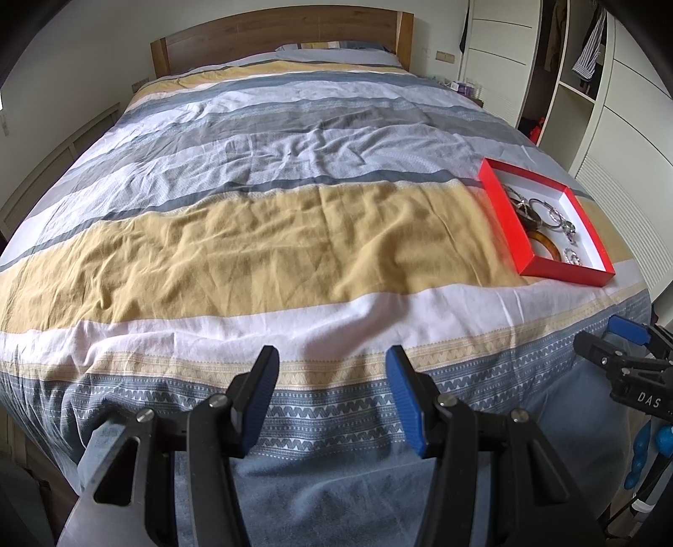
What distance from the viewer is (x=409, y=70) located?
1393mm

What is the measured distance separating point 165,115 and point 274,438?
1.073 metres

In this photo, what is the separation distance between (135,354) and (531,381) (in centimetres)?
34.5

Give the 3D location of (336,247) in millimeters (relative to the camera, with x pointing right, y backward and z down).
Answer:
(3, -256, -36)

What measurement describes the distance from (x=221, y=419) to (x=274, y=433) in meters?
0.108

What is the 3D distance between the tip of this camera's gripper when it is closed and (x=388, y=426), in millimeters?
86

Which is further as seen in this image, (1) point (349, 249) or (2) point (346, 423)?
(1) point (349, 249)

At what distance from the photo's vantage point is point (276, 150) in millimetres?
379

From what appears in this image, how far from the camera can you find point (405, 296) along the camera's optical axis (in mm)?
221

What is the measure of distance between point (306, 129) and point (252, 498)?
53.9cm

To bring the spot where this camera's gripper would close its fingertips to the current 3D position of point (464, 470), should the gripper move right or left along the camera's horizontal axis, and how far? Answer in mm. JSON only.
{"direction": "right", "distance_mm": 32}

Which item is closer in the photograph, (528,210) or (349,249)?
(349,249)

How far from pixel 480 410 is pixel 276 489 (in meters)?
0.163

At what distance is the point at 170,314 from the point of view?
0.646 ft

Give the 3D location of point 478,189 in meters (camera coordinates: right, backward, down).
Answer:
(0.222, -0.330, -0.144)

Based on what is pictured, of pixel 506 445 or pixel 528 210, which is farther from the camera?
pixel 528 210

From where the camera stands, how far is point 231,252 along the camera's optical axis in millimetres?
234

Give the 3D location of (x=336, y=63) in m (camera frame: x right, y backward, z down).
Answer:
(0.021, -1.073, -1.247)

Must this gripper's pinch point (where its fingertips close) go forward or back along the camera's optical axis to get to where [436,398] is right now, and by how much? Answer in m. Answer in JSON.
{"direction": "back", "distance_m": 0.056}

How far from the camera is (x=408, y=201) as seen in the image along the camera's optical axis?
29.7 cm

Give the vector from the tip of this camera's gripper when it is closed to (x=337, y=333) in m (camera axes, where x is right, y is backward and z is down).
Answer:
(0.004, -0.057, 0.002)

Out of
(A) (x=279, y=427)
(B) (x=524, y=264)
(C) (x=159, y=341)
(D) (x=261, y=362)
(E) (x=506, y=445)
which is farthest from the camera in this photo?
(B) (x=524, y=264)

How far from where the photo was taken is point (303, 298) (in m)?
0.208

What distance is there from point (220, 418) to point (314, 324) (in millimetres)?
131

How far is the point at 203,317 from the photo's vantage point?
7.79 inches

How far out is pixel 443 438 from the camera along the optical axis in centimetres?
6.1

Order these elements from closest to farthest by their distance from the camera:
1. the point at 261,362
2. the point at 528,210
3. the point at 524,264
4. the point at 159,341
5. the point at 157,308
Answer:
the point at 261,362 < the point at 159,341 < the point at 157,308 < the point at 524,264 < the point at 528,210
